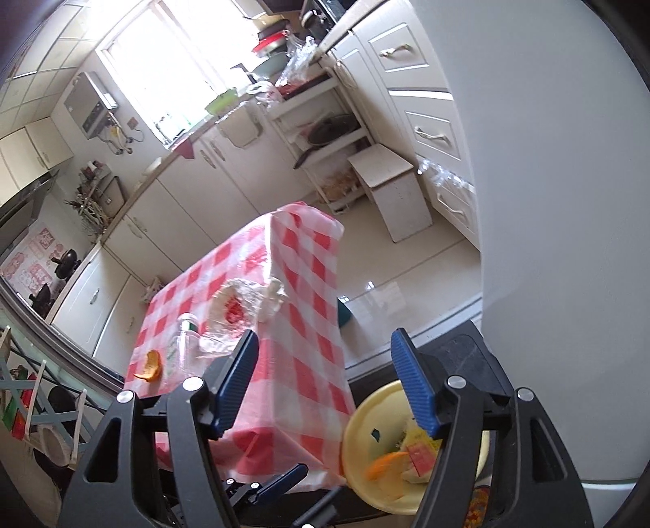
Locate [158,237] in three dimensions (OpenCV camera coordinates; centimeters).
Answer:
(-110.7, -23.6, 138.1)

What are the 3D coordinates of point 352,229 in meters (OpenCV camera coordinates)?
(0.121, -0.198, 1.118)

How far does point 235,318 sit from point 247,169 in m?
1.137

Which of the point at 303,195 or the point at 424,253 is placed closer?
the point at 424,253

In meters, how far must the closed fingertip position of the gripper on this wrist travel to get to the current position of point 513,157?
0.204

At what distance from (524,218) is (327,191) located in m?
1.092

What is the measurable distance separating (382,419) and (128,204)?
5.669ft

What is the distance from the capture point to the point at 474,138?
183 mm

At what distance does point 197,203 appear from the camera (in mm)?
1316

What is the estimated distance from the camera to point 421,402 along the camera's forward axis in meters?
0.074

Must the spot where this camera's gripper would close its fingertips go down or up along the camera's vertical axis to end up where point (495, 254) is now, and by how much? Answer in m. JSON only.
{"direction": "up", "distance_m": 0.061}

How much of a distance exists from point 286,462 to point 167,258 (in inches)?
66.77

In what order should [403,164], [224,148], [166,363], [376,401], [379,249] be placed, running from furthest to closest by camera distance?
[224,148] → [379,249] → [403,164] → [376,401] → [166,363]

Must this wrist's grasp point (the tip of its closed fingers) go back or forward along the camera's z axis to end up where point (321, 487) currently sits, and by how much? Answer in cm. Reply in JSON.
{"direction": "forward", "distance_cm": 6.5}

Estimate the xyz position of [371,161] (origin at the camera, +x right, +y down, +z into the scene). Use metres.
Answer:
(0.180, -0.433, 0.897)

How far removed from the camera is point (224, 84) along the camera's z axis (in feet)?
4.319

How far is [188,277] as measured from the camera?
59.8 cm

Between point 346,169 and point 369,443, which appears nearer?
point 369,443

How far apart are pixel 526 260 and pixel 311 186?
1.309 m

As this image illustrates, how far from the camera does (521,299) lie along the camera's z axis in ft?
0.790

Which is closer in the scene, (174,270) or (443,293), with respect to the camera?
(443,293)

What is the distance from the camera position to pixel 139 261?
1.440 meters

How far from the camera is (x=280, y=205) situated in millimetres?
1431

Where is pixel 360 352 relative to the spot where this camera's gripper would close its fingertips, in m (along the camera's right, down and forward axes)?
(0.100, 0.198, 0.577)

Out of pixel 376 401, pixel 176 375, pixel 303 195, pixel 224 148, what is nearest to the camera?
pixel 176 375

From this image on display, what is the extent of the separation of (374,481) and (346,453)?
86mm

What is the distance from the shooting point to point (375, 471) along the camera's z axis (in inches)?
12.01
